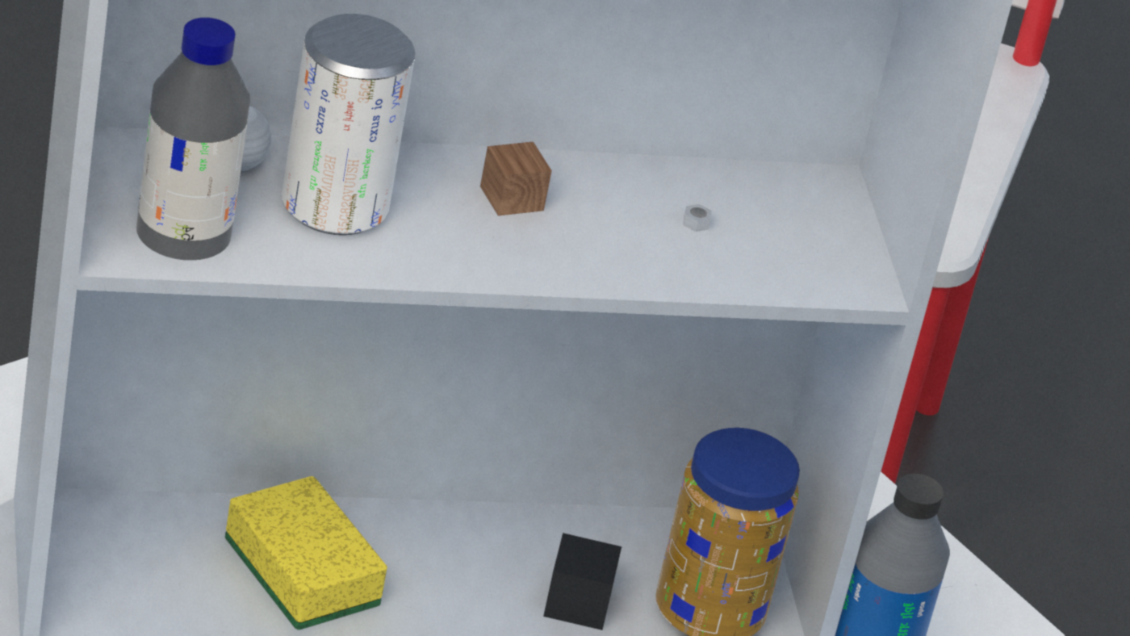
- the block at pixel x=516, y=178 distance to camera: 2.32 meters
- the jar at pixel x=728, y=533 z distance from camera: 2.44 meters
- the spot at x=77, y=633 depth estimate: 2.41 meters
